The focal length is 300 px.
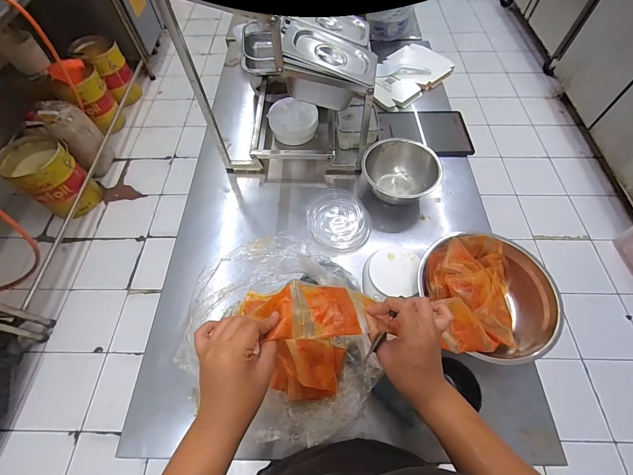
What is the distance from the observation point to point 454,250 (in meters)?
0.561

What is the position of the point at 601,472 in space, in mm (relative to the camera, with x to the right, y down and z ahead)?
(1075, 889, 1138)

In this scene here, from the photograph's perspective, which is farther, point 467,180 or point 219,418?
point 467,180

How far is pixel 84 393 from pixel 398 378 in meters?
1.541

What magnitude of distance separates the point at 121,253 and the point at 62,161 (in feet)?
1.885

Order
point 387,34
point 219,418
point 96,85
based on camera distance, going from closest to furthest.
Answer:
point 219,418 < point 387,34 < point 96,85

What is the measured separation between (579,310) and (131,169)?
2.555m

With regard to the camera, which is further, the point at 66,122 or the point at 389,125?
the point at 66,122

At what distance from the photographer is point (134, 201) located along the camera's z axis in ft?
6.011

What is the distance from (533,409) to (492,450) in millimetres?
267

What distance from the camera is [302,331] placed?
1.175 ft

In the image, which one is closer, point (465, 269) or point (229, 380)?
point (229, 380)

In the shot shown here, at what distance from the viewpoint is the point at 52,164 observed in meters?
1.571

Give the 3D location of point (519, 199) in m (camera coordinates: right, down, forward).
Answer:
(1.195, -0.224, 1.773)

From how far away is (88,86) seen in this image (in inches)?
78.92

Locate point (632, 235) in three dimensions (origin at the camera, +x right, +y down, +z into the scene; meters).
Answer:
(1.569, -0.012, 1.497)

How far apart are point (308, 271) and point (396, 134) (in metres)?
0.532

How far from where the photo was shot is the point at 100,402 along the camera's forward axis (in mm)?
1321

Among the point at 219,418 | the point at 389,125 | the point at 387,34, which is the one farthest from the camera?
the point at 387,34

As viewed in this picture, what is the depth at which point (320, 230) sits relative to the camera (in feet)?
2.182

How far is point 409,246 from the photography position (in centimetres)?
65.6

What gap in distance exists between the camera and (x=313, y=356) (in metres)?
0.465

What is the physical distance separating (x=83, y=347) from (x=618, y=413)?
235.1 centimetres
